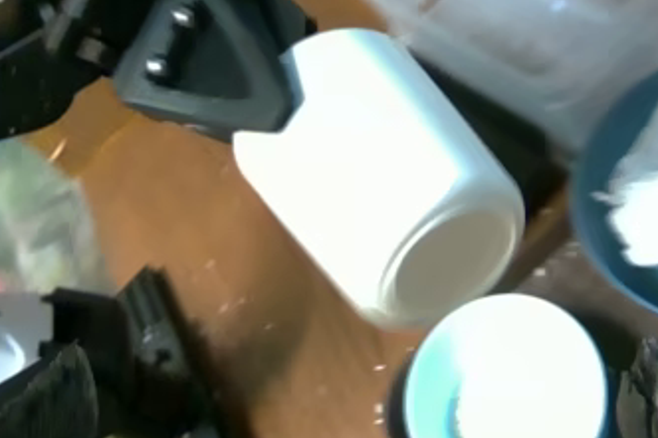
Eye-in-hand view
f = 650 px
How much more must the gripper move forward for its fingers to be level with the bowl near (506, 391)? Ignoring sideways offset, the bowl near (506, 391) is ahead of the fingertips along the gripper's pointing direction by 0.242 m.
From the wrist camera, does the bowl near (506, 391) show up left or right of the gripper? For alignment with the bowl near (506, 391), the direction of travel is right.
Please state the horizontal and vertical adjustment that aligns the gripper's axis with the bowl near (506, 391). To center the bowl near (506, 391) on the tool axis, the gripper moves 0.099 m right and 0.232 m down.
